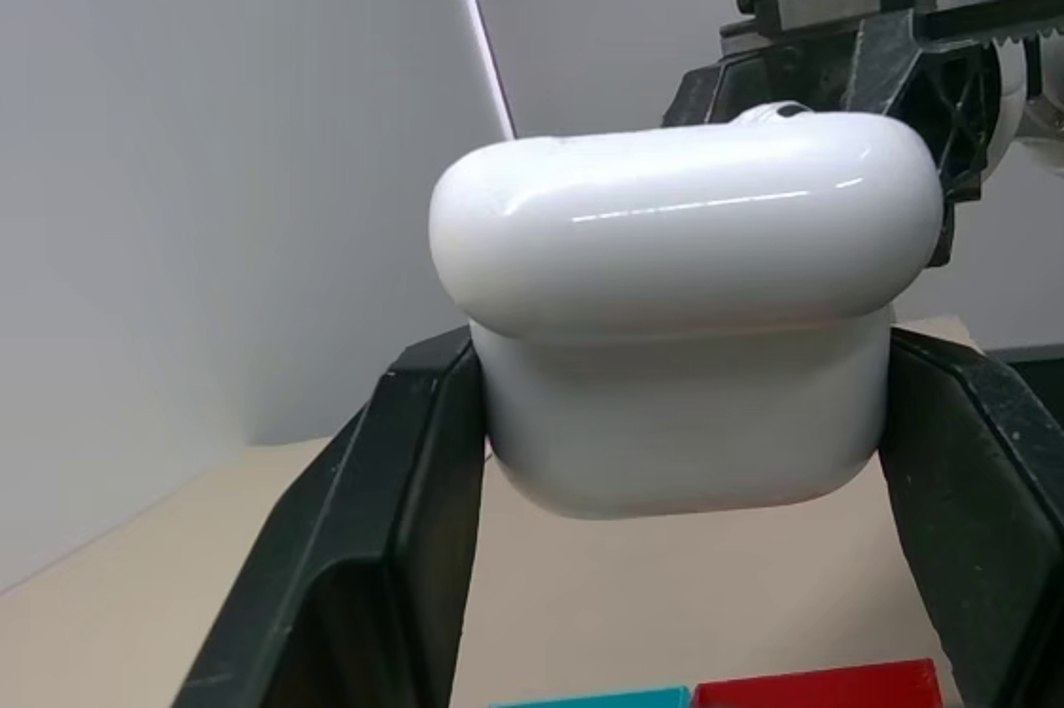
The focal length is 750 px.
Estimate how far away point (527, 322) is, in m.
0.076
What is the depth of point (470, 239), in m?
0.072
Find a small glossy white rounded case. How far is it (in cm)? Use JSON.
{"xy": [674, 294], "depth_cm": 7.3}
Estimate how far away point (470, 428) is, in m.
0.085
